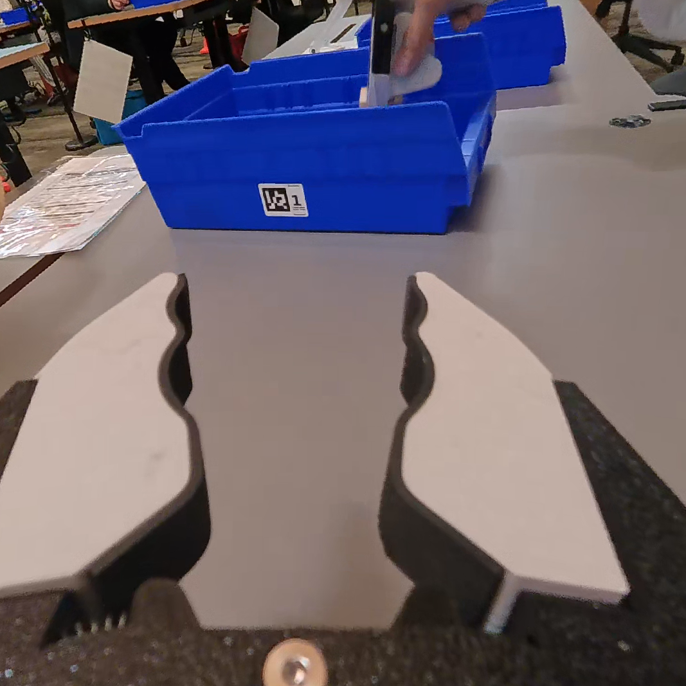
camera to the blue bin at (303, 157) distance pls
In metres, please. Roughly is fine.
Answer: 0.39
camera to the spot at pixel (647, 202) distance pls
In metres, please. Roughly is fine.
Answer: 0.41
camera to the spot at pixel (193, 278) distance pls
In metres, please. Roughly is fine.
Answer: 0.41
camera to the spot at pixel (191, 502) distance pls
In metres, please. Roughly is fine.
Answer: 0.07
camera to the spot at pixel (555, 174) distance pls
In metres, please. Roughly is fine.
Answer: 0.46
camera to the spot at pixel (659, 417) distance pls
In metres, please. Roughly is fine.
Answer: 0.25
